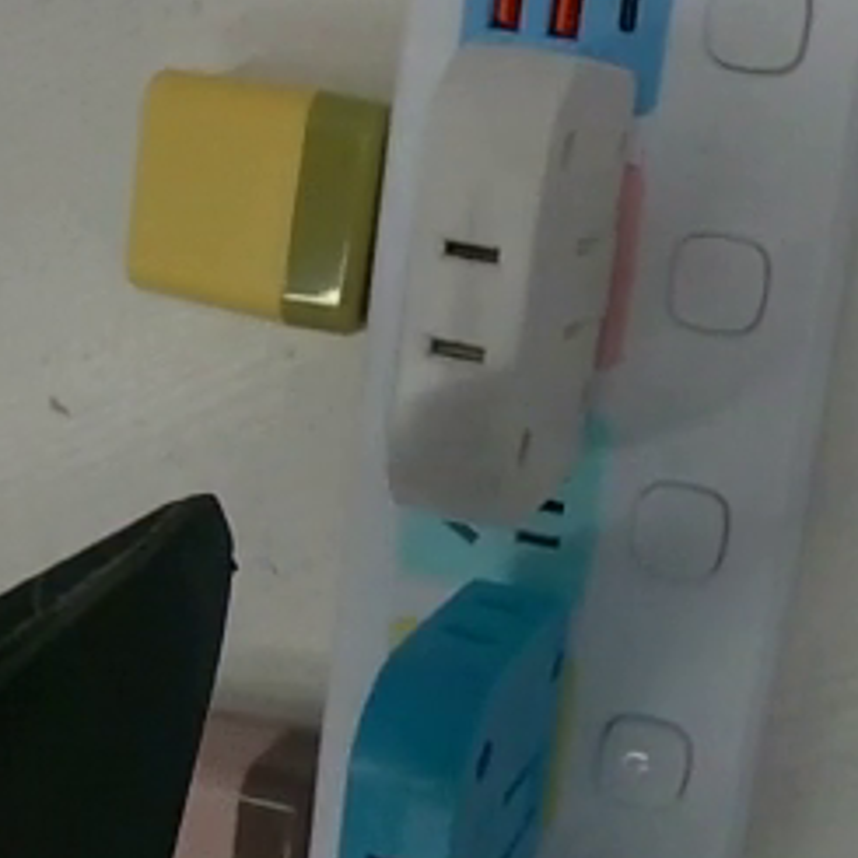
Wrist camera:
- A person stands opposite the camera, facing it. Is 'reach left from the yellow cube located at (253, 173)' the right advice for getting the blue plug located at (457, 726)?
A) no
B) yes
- B)
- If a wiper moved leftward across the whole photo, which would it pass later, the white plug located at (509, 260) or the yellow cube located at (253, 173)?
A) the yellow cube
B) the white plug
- A)
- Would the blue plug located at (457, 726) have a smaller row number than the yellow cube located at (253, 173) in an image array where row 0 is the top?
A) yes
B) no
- B)
